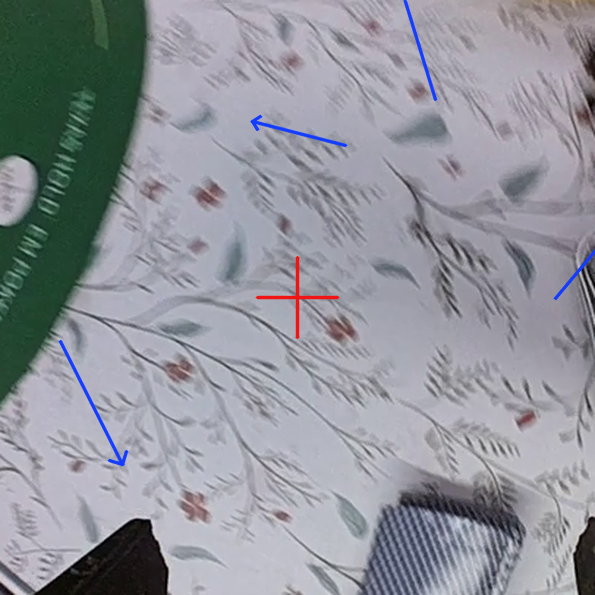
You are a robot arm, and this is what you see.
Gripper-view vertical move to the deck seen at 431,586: down
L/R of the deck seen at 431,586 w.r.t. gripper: right
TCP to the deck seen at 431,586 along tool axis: 6.0cm
